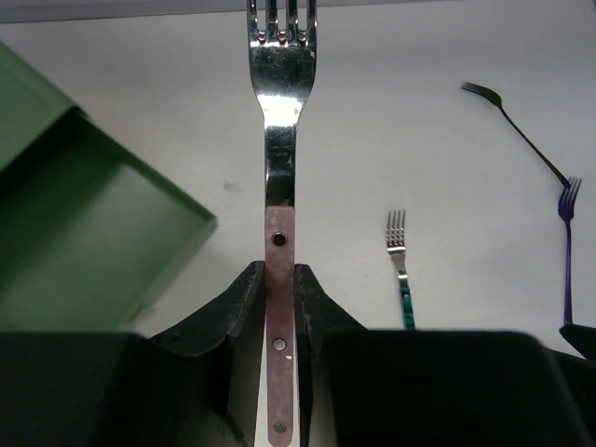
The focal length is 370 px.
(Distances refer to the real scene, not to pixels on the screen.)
Query: The point at [273, 410] is how far from the point at [591, 122]? Tell me briefly.
Result: I get 25.9 inches.
Query: Determine the distance from the silver fork at [279, 141] to the point at [170, 258]. Tell me briefly.
Result: I get 8.3 inches.
Query: Which would the camera see as farther away: the silver fork at [279, 141] or the purple fork at [567, 248]? Tell me briefly.
Result: That would be the purple fork.
Query: nearer the camera? the point at [273, 410] or the dark fork at [517, 131]
Tell me briefly.
Result: Should be the point at [273, 410].
